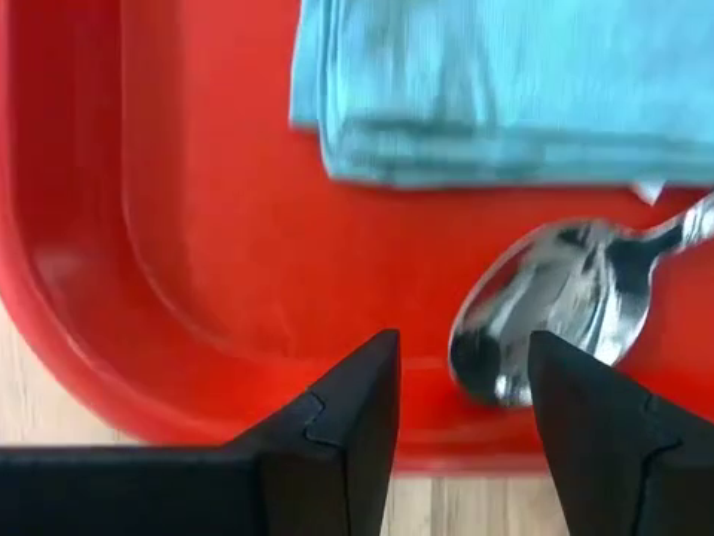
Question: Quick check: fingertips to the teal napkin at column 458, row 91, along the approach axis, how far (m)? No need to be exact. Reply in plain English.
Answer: The along-axis distance from the fingertips to the teal napkin at column 458, row 91 works out to 0.03 m.

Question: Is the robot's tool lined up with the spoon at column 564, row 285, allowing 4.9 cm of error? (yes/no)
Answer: Yes.

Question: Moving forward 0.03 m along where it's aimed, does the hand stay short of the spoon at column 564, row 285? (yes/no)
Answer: No.

